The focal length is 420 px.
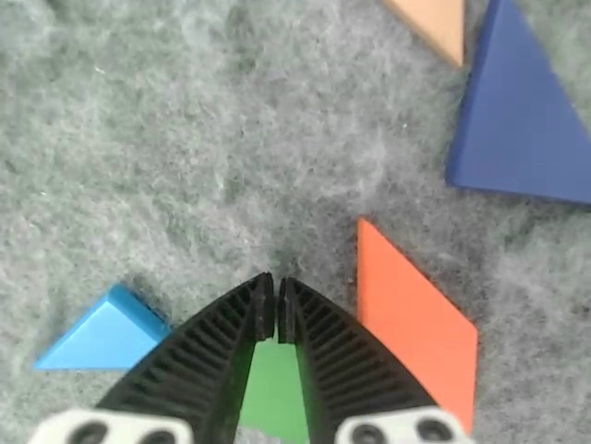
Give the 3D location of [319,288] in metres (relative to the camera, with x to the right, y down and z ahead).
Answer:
(0.005, 0.020, 0.127)

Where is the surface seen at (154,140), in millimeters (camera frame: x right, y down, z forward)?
(-42, -23, 116)

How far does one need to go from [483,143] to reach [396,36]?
0.118 feet

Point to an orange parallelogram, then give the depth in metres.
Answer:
[410,318], 0.119 metres

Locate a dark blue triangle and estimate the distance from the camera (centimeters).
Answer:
(517, 129), 10.8 centimeters

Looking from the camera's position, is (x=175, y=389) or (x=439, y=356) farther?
(x=439, y=356)

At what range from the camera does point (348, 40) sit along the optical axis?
109 millimetres

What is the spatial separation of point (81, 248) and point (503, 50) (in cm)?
12.7

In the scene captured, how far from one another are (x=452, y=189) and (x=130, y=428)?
0.097 m

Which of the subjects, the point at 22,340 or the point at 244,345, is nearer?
the point at 244,345

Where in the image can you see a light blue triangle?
[105,333]

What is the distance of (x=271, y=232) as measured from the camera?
4.81 inches

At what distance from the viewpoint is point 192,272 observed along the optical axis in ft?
0.411

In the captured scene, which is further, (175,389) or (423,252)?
(423,252)

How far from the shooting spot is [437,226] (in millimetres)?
122

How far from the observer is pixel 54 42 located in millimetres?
109

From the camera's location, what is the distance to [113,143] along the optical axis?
0.116 metres

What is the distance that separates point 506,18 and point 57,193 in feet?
0.419

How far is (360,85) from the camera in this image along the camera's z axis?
11.2 centimetres

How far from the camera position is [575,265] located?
0.124m
